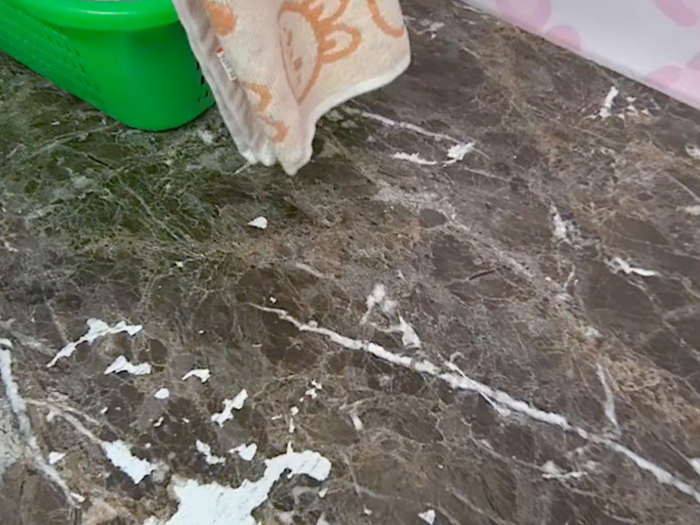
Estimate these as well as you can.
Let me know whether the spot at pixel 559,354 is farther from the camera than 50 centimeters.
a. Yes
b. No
b
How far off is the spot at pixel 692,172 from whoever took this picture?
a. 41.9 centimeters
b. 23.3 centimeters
a
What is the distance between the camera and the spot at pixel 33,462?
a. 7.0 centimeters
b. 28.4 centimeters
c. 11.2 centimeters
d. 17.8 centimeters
b
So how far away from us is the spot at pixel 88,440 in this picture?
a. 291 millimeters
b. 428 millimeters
a
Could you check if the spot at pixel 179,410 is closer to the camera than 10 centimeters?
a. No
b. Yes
a
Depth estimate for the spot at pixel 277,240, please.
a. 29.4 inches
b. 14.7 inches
b
